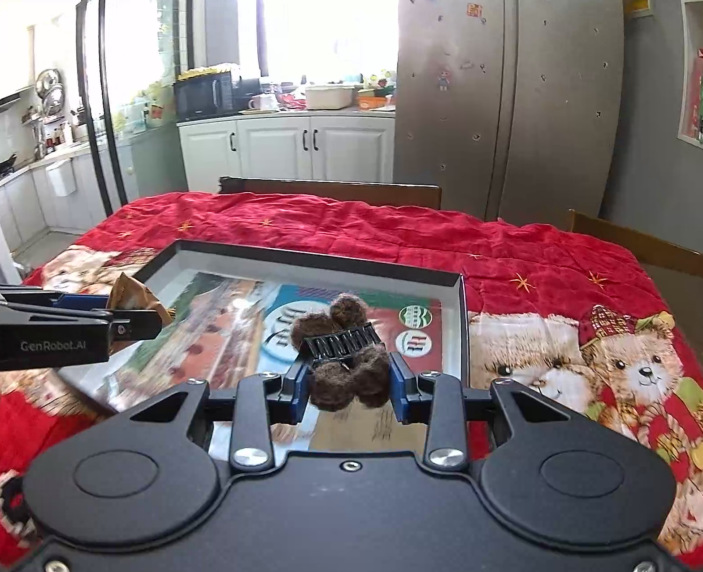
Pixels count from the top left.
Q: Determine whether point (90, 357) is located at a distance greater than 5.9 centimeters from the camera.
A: yes
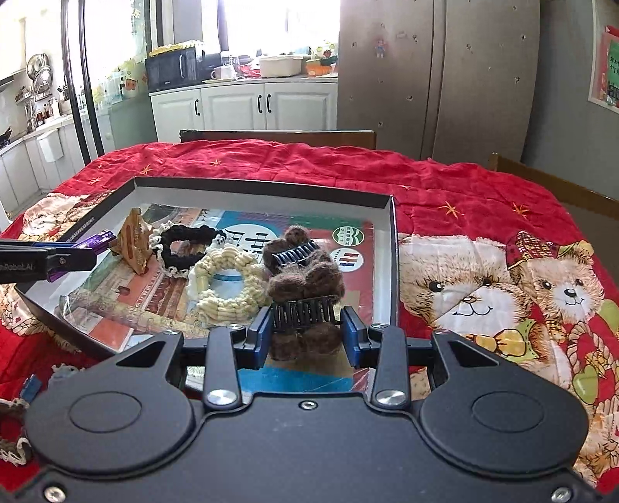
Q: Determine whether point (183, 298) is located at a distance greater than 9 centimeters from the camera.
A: yes
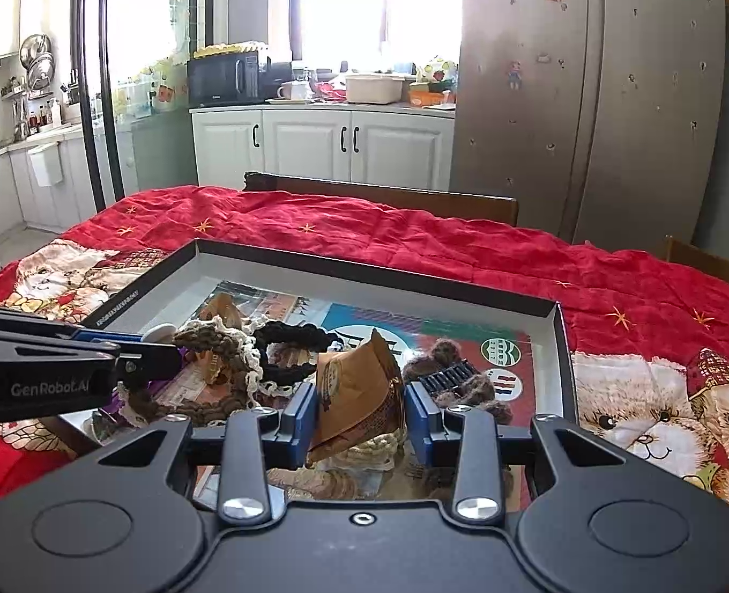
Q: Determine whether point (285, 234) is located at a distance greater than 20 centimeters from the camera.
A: yes
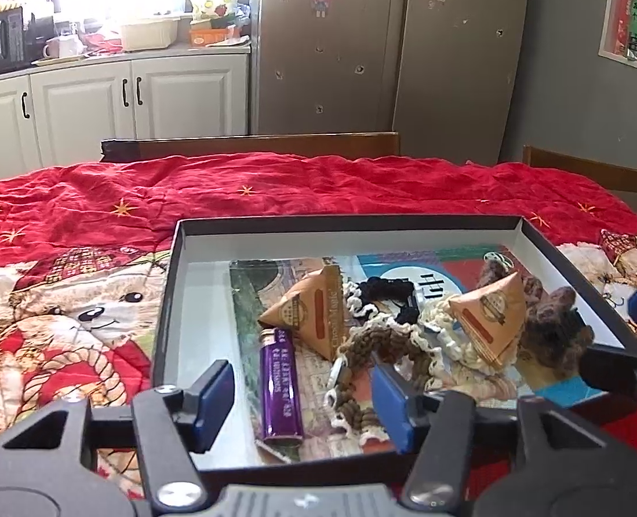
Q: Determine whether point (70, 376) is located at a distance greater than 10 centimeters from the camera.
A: yes
